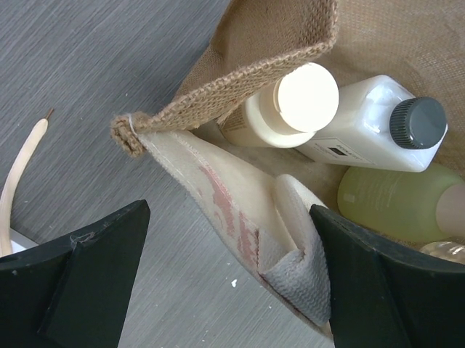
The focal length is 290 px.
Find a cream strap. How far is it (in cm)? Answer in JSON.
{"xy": [39, 130], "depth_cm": 29.2}
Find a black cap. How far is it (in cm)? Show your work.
Pixel: (418, 121)
Edges: (389, 123), (446, 123)
Apparent size = 446 - 389 = 57 px
Actual size ≈ 3.7 cm
Distance = focal length × actual size / apparent size = 290 × 3.7 / 57 = 18.8 cm
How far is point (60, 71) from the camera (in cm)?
29.2
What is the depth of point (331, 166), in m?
0.374
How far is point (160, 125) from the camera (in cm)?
8.7
